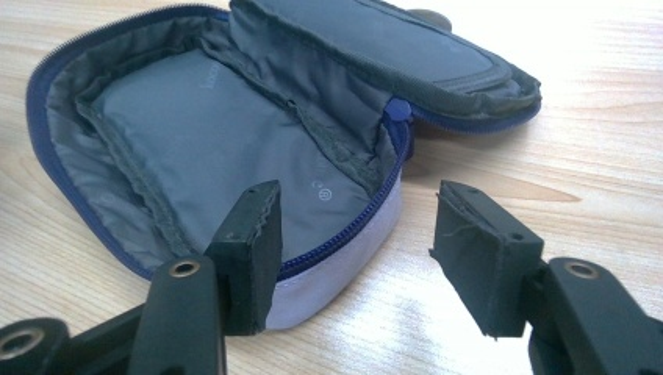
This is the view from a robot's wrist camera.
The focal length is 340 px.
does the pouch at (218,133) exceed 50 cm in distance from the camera No
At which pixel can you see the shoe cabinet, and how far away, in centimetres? Not in the image
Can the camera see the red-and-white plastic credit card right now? No
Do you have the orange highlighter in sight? No
